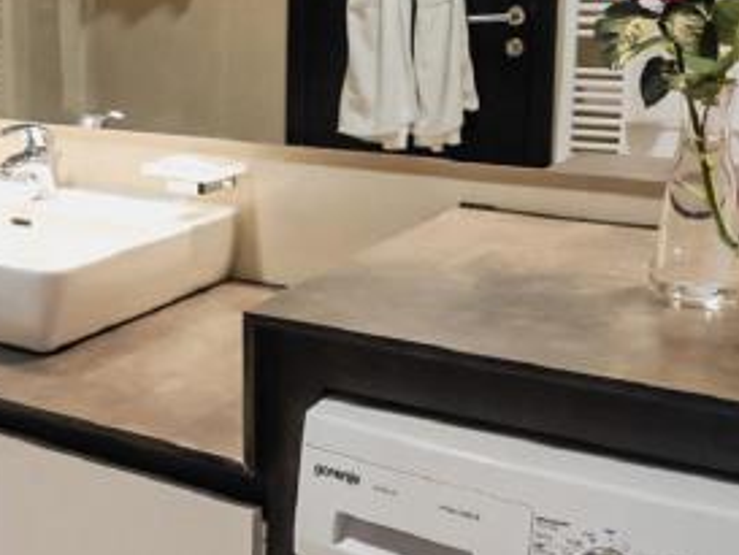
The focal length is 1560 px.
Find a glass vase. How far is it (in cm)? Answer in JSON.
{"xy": [699, 212], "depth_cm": 156.7}
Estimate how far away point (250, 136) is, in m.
2.063
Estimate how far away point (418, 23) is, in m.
1.935
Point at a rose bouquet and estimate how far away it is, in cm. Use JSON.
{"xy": [688, 60], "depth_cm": 151.8}
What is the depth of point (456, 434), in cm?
144.1
